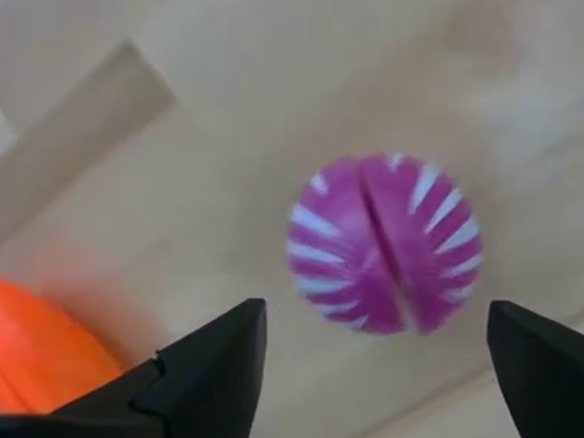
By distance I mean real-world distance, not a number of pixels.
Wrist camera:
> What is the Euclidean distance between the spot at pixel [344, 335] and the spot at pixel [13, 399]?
I get 11.2 cm.
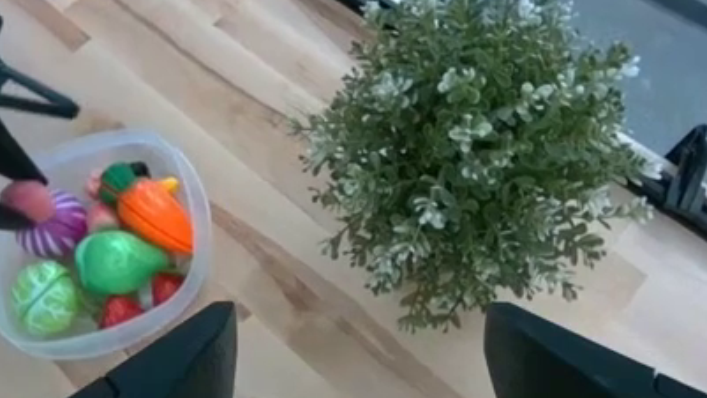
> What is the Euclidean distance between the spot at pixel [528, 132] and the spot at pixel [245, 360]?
I get 26.5 cm.
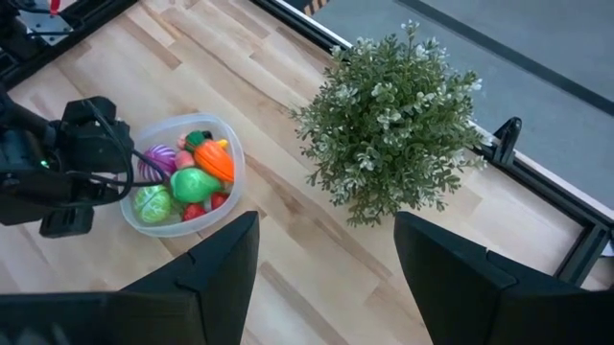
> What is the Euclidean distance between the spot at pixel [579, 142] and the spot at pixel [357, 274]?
I get 156.0 cm.
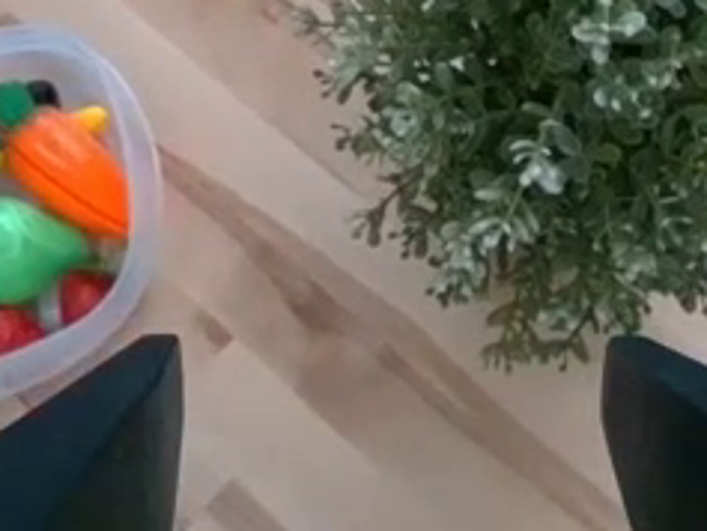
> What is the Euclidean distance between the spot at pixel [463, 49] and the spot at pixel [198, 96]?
I get 22.3 cm.
